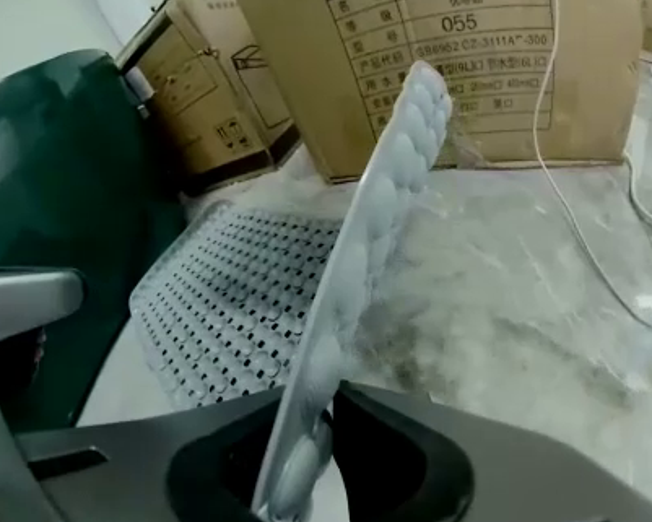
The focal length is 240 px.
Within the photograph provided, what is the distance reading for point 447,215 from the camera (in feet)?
1.046

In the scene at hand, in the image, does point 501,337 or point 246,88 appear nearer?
point 501,337

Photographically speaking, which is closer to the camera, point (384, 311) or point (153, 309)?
point (384, 311)

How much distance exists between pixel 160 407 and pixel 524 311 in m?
0.464

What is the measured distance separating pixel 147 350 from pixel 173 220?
14.37 inches

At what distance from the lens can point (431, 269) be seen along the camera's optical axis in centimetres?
27.3

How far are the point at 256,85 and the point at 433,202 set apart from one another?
1.837 ft

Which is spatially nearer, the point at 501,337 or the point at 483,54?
the point at 501,337

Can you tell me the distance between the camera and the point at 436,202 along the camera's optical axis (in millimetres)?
344

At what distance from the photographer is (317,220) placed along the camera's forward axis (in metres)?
0.414

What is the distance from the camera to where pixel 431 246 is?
0.968ft

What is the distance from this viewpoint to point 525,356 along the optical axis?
0.573ft

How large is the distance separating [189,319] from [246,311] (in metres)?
0.119

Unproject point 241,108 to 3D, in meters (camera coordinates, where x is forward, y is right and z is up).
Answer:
(0.540, -0.212, 0.380)

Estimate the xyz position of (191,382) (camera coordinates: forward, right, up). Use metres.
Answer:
(0.284, -0.179, -0.161)

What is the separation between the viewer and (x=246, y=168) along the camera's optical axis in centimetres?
69.3

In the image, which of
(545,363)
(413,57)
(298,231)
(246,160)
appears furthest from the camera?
(246,160)

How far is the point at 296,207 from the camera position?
48.2 centimetres

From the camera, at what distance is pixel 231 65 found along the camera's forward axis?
481mm

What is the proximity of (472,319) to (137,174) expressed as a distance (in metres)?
0.689

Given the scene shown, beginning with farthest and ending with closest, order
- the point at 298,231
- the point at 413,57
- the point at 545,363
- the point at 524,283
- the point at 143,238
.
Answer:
the point at 143,238, the point at 298,231, the point at 413,57, the point at 524,283, the point at 545,363

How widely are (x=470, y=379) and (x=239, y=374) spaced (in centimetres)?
24.5

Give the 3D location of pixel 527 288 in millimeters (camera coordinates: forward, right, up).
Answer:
(211, 208, -29)
